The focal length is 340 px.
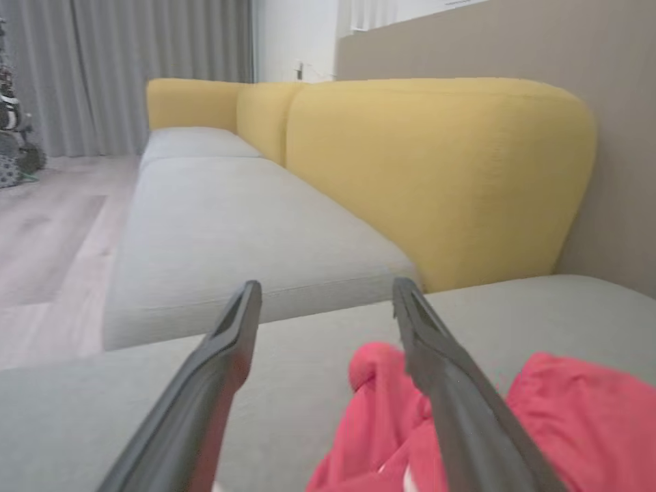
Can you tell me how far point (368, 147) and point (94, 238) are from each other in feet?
4.14

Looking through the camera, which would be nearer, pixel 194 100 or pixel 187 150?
pixel 187 150

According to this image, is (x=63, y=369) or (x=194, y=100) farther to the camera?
(x=194, y=100)

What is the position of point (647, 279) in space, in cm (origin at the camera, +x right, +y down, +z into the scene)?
(59.7, 6.3, 60.6)

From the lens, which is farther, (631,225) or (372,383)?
(631,225)

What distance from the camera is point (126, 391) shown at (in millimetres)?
286

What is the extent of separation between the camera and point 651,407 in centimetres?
23.2

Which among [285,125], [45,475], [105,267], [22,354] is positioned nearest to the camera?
[45,475]

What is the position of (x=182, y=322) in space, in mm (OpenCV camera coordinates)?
(-212, 113, 481)

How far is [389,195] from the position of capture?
80.6 cm

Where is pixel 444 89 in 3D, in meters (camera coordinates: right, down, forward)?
(0.240, -0.322, 0.700)

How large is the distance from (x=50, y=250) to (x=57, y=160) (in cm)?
197.1

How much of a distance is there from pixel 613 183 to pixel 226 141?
176.2 cm

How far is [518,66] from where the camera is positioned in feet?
2.71

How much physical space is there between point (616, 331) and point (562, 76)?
0.59m

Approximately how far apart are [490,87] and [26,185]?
2.63 m

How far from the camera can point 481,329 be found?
40.2 centimetres

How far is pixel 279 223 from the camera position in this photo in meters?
0.72

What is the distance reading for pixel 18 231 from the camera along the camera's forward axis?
4.715 feet

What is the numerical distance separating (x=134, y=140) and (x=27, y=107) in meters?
0.81

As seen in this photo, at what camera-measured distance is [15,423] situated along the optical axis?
24.9 cm

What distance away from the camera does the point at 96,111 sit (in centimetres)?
288.2

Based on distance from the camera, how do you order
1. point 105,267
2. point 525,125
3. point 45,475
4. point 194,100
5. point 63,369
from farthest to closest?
point 194,100 > point 105,267 > point 525,125 > point 63,369 > point 45,475
